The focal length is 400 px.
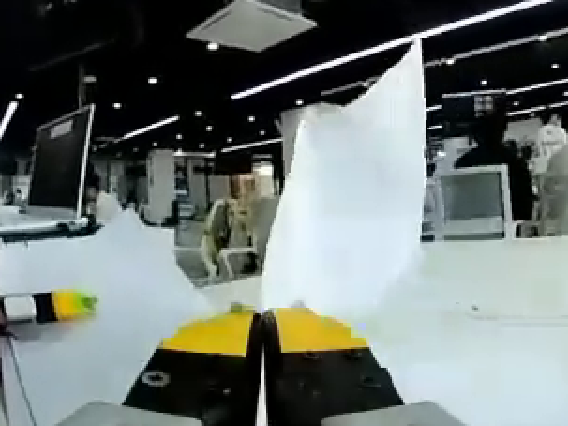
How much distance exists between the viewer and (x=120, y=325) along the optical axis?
35.2 centimetres

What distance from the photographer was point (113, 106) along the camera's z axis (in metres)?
5.36

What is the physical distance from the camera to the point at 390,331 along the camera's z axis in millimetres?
493

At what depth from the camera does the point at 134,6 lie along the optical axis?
700 mm

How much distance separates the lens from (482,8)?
348.3 cm

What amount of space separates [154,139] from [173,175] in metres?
0.60

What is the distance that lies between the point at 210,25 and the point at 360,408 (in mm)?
3697

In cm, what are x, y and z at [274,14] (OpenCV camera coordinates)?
(-7.0, -173.1, 315.1)

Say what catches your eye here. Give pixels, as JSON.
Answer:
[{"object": "paper sheet", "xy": [351, 184]}]

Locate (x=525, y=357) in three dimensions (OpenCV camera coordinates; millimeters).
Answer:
(245, 161, 334)

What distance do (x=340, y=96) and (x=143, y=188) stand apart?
3.29m

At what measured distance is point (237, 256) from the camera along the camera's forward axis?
262.4 centimetres

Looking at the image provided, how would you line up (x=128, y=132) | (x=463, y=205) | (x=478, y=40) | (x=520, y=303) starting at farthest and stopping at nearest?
(x=128, y=132), (x=478, y=40), (x=463, y=205), (x=520, y=303)

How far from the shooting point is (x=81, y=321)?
34.3cm

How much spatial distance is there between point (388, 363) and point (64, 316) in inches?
13.05

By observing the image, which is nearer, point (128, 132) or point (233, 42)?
point (233, 42)

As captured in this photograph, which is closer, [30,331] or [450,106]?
[30,331]

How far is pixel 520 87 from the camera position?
506.5 cm
